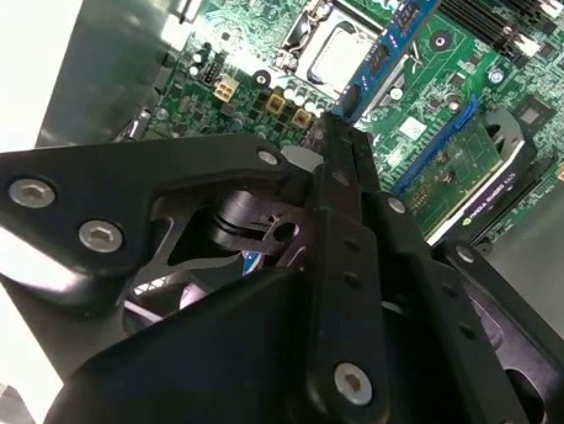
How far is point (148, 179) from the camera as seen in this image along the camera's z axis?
0.299 feet

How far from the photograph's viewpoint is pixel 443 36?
0.261 m

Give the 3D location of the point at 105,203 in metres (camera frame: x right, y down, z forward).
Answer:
(-0.029, -0.001, 0.081)

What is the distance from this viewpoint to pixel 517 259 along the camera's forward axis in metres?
0.311

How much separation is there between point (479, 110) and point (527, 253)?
0.100 meters

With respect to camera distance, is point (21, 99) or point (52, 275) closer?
point (52, 275)

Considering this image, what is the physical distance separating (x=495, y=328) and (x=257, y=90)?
221 mm

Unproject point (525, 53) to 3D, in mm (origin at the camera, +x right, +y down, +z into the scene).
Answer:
(127, -82, 243)

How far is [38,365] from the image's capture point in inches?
2.79

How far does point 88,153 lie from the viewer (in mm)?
90

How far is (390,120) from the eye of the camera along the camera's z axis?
0.294 m

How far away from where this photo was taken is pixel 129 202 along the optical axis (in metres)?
0.084

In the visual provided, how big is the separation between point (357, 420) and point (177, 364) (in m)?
0.024

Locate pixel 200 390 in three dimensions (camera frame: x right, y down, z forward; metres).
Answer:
(-0.010, 0.023, 0.064)

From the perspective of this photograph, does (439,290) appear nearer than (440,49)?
Yes

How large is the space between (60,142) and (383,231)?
5.57 inches

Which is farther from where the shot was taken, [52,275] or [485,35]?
[485,35]

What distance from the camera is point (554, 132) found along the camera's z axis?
0.282 m

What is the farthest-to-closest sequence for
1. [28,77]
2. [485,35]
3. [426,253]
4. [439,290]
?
[485,35], [28,77], [426,253], [439,290]

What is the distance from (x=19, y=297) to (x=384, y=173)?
0.267 m

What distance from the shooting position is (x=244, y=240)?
0.116 m

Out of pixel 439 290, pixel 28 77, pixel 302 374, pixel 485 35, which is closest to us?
pixel 302 374

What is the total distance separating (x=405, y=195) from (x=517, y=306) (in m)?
0.192
